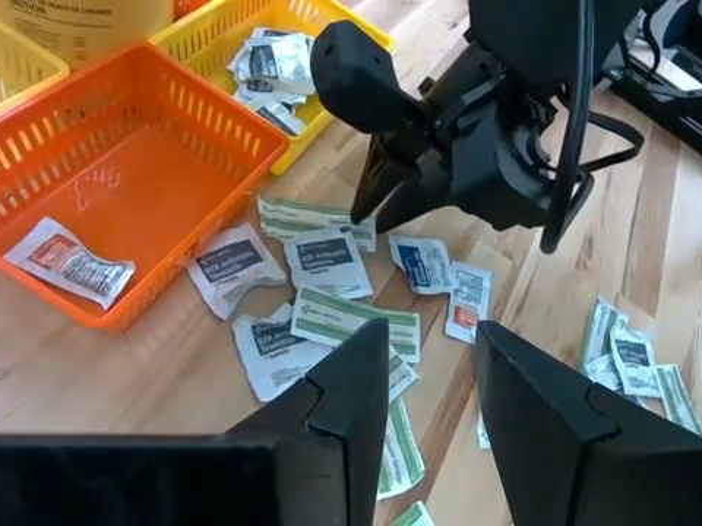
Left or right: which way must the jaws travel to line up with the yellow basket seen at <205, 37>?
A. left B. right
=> A
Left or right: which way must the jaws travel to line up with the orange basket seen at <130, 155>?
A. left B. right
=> A
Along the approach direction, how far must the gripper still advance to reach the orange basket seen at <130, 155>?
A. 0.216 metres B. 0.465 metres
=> A
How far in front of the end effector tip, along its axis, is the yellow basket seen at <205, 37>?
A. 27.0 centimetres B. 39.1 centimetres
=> A
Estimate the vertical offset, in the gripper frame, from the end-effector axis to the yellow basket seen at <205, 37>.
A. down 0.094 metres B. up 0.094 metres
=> B
